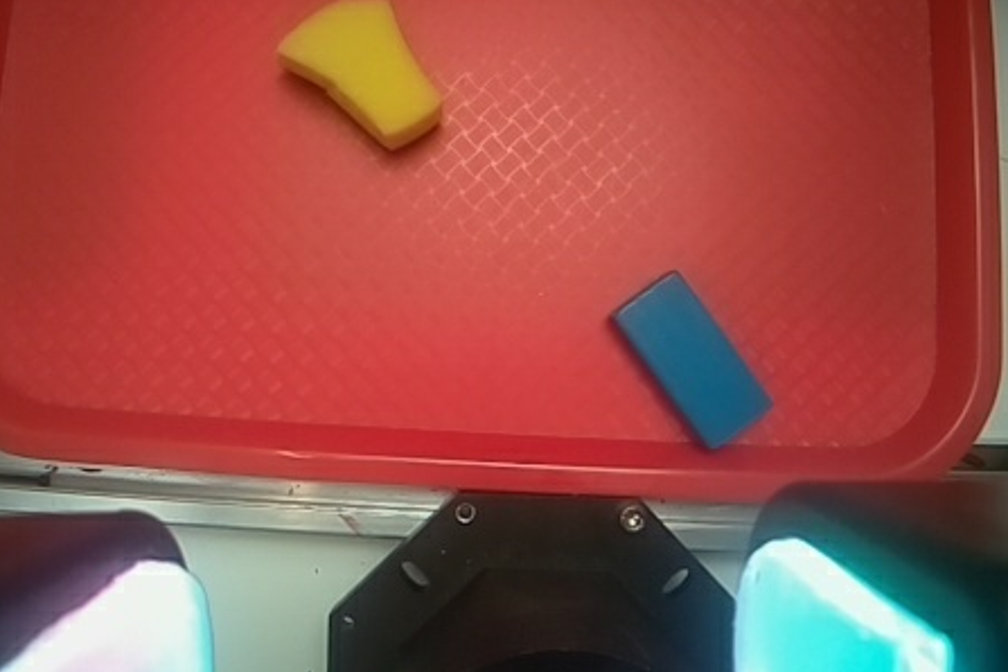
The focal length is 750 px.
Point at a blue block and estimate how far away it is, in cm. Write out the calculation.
Location: (693, 359)
Edge pixels: (642, 291), (743, 431)
Size in pixels = sqrt((743 - 642)^2 + (431 - 291)^2) = 173 px
Physical size ≈ 6.3 cm
Distance = focal length * physical size / size in pixels = 750 * 6.3 / 173 = 27.3 cm
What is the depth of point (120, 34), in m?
0.303
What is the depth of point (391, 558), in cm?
26.9
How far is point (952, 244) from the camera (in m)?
0.281
